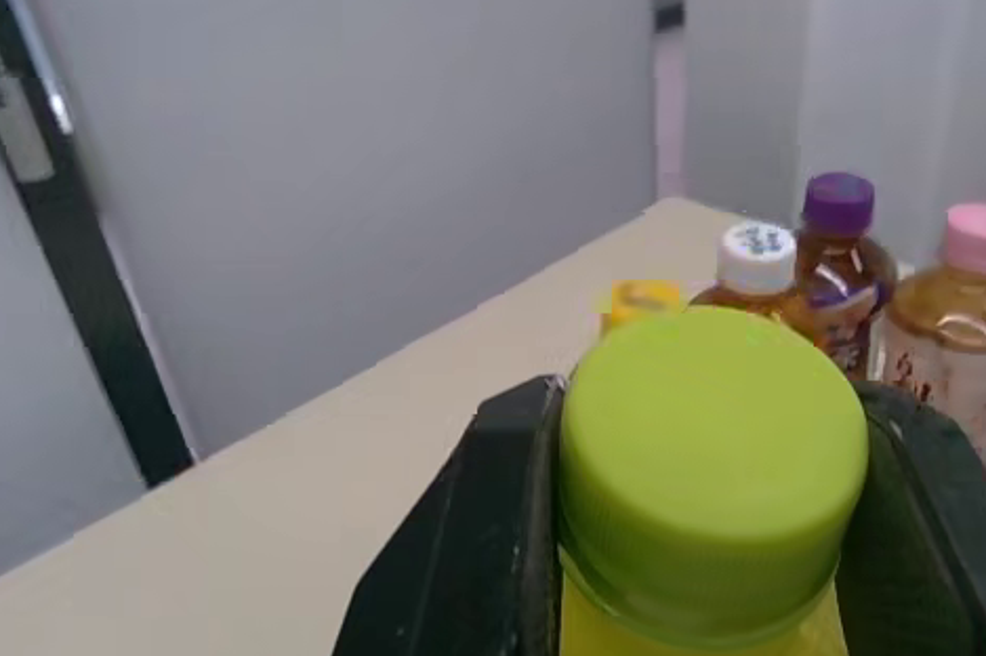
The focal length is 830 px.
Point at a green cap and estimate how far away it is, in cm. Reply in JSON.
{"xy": [711, 429], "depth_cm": 8.1}
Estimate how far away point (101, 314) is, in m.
0.685
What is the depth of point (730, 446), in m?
0.079
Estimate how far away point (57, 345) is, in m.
0.664
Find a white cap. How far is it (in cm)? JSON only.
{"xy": [759, 251], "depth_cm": 32.8}
